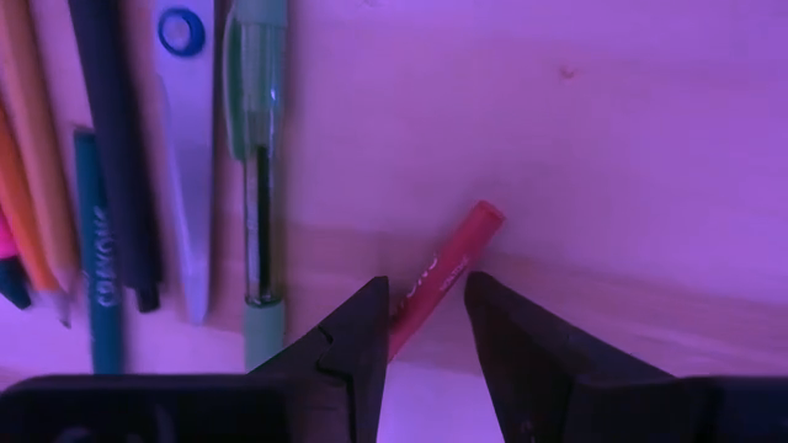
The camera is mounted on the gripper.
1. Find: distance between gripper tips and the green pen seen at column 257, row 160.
56 mm.
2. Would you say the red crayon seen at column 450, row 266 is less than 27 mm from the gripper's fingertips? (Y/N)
Y.
